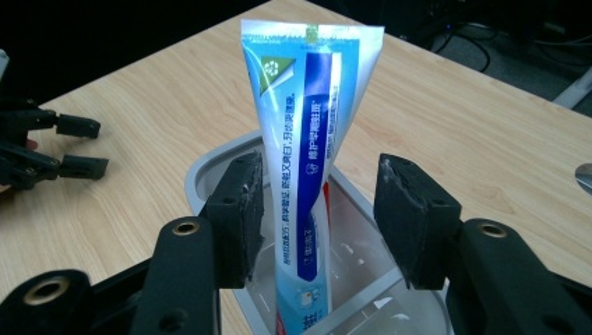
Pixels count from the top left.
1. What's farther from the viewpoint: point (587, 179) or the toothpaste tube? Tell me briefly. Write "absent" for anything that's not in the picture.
Farther: point (587, 179)
